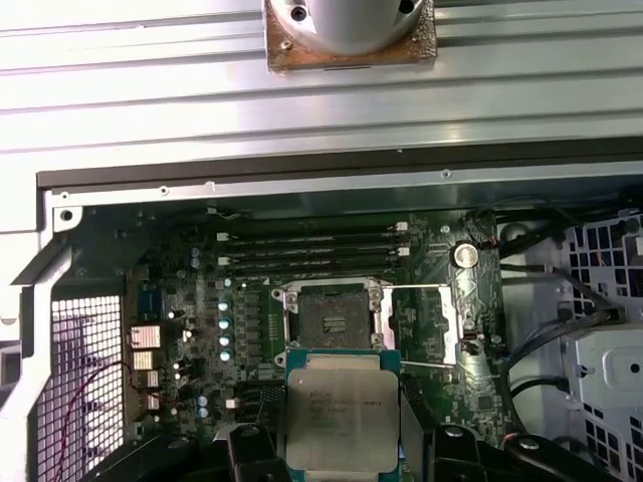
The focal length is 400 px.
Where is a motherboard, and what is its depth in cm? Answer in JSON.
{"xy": [231, 293], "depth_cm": 33.8}
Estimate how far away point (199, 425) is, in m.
0.331
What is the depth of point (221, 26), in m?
0.380
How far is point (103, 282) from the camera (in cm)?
27.7
